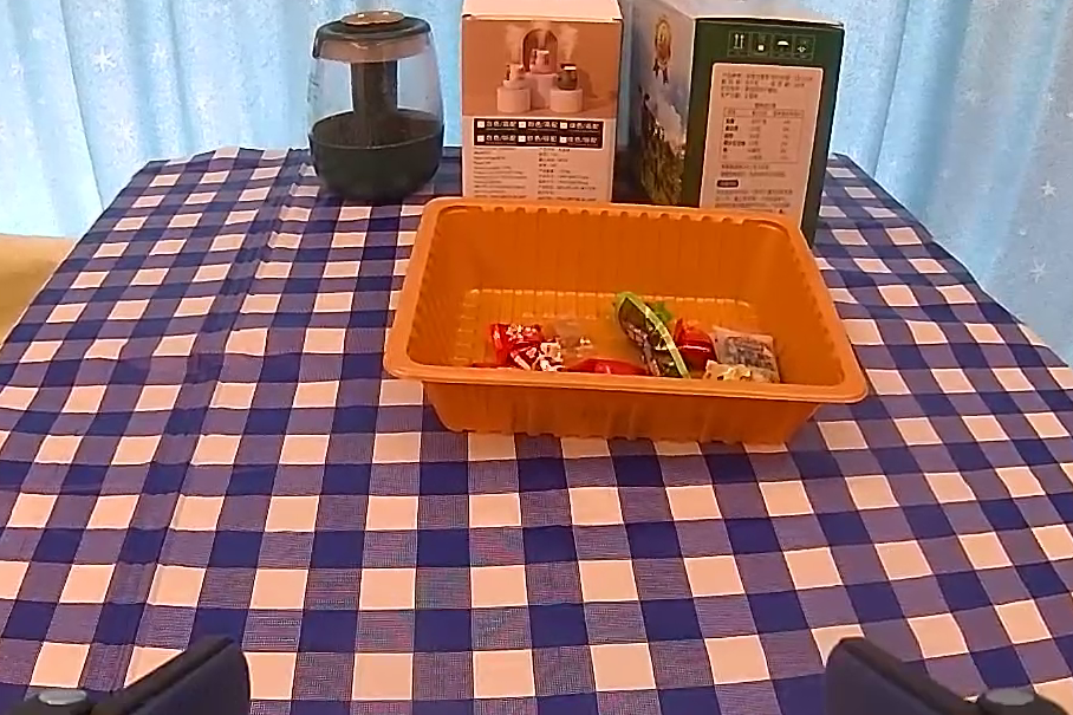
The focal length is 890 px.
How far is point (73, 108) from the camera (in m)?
1.095
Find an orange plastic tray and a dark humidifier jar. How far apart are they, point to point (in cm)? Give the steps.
Orange plastic tray: at (486, 260), depth ≈ 64.1 cm
Dark humidifier jar: at (374, 63), depth ≈ 73.2 cm
Gap across the image ≈ 23.0 cm
Depth gap = 73.2 - 64.1 = 9.1 cm
Total distance = √(gap across the image² + depth gap²) = √(23.0² + 9.1²) = 24.7 cm
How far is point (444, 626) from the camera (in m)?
0.421
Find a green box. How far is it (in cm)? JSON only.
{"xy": [735, 69], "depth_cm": 61.8}
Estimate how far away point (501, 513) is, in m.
0.484
